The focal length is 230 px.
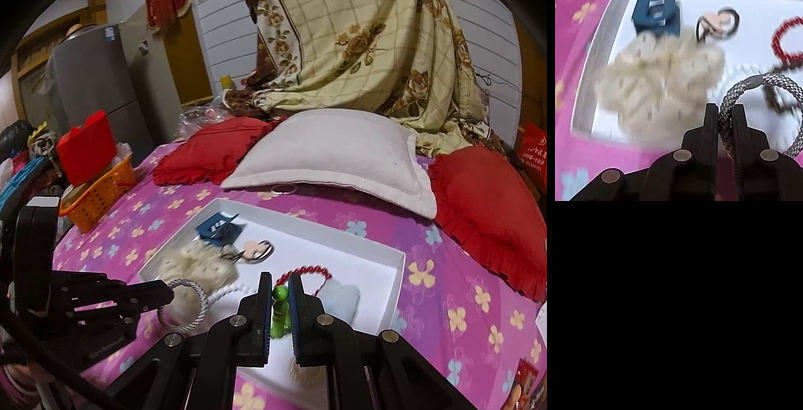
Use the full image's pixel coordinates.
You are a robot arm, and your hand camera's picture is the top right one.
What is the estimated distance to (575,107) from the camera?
0.199m

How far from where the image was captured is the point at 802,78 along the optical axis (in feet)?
0.703

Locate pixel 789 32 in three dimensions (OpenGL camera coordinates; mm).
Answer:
(129, 78, -240)

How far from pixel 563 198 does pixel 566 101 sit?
10.4cm

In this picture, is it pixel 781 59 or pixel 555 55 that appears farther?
pixel 555 55

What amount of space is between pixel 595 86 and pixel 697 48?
0.106 meters

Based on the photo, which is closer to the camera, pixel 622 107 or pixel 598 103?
pixel 622 107

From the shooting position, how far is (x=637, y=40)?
220mm

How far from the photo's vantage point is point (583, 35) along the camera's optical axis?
0.272 meters

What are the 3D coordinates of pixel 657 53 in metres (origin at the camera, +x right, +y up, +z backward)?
(-0.020, 0.043, -0.213)

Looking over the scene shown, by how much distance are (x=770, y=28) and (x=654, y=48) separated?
139 millimetres

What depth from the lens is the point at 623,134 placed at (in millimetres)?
216

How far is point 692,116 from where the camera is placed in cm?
20.3

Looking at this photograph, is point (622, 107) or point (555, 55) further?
point (555, 55)

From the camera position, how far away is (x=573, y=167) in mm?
210

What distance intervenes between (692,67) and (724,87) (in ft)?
0.147

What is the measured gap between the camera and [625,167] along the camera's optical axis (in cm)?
20.6
